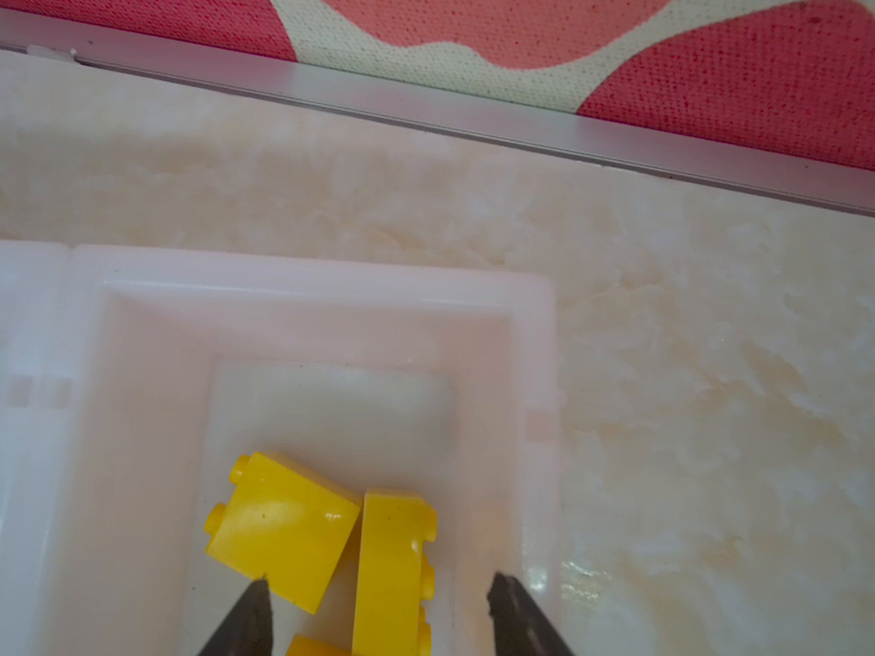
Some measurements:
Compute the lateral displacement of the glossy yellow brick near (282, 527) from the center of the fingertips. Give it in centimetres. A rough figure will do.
3 to the left
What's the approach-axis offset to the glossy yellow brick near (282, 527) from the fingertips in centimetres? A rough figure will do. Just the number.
4
